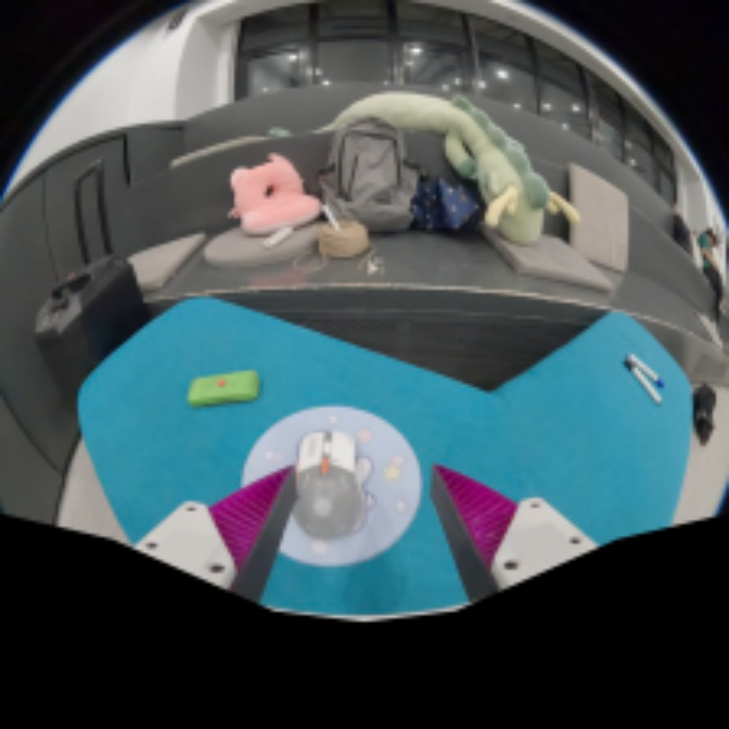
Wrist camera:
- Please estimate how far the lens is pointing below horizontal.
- 42 degrees.
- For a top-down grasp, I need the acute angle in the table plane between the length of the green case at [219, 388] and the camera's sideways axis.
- 10 degrees.
